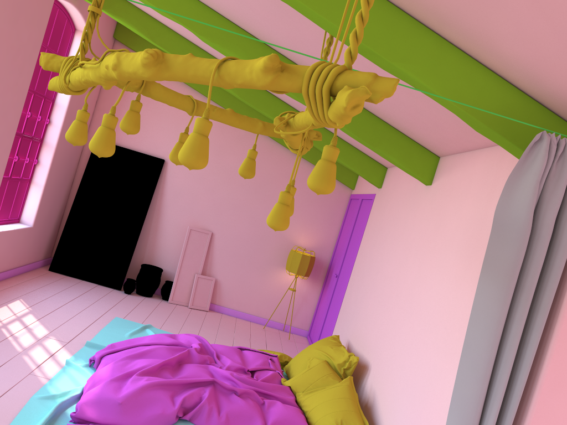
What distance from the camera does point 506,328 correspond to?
2.48m

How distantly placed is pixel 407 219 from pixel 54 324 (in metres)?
4.09

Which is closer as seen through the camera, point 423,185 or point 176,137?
point 423,185

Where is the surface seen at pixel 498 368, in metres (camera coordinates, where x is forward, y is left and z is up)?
(2.47, -1.08, -0.76)

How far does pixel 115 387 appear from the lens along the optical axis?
389 cm

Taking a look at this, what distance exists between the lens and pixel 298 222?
835 centimetres

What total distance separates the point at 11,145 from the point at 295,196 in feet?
14.0

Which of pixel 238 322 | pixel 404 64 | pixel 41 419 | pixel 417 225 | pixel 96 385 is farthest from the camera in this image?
pixel 238 322

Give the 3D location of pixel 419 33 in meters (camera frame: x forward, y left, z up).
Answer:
(2.62, -0.73, 0.99)

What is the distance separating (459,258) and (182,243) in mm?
5485

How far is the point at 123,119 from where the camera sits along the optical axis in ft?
8.17

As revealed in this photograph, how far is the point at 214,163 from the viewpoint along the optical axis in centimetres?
822

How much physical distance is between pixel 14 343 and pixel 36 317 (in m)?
0.86

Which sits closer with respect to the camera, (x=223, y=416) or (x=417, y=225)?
(x=223, y=416)

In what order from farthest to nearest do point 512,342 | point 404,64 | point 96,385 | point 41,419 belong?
point 96,385 > point 41,419 > point 404,64 > point 512,342

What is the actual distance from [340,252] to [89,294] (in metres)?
3.86

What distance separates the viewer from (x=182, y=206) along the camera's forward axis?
8.22 m

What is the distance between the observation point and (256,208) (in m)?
8.30

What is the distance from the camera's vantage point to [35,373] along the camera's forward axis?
4.32 metres

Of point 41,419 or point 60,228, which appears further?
point 60,228

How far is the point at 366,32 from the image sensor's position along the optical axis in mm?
2599

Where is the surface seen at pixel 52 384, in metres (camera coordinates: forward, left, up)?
(4.22, 1.99, -1.43)

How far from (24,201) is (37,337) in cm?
269
